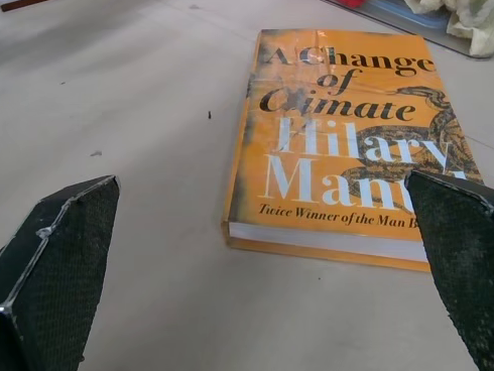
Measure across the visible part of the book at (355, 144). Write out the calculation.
True span ≈ 15.6 cm
Edges: (239, 131), (473, 159)
Span in the image = √((473 − 239)² + (159 − 131)²) = 236 px
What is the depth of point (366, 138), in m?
0.27
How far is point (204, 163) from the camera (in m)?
0.29
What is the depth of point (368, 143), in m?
0.27
